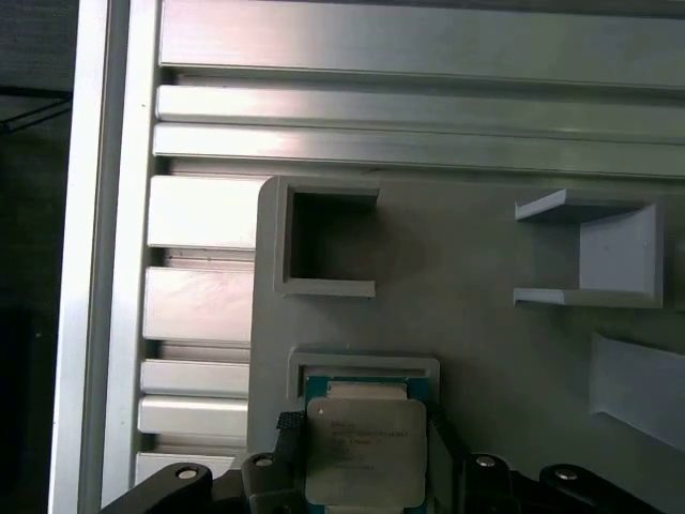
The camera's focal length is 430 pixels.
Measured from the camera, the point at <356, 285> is 13.8 centimetres away.
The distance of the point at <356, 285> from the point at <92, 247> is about 12.2 centimetres.
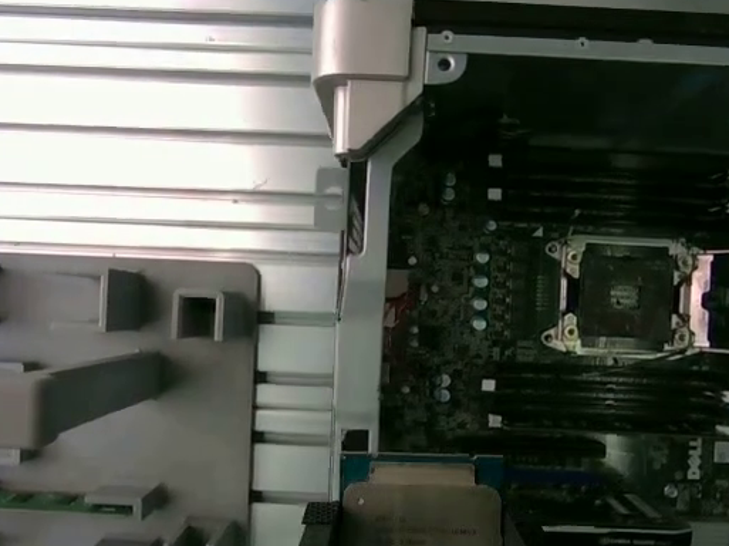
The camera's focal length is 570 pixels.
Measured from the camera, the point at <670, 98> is 25.0 centimetres away.
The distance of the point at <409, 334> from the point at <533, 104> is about 15.1 centimetres.
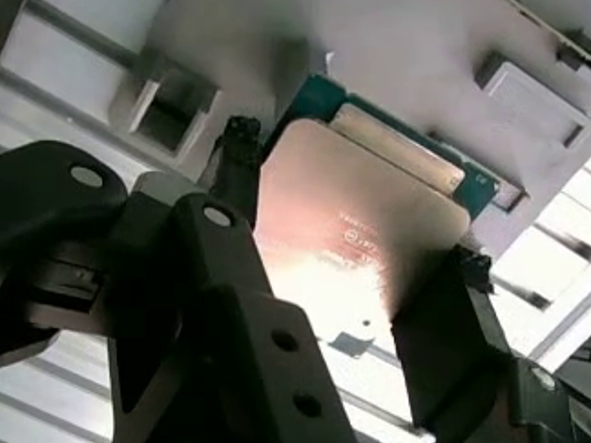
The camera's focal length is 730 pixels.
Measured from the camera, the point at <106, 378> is 44.9 centimetres away.
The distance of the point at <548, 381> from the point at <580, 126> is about 26.8 centimetres.
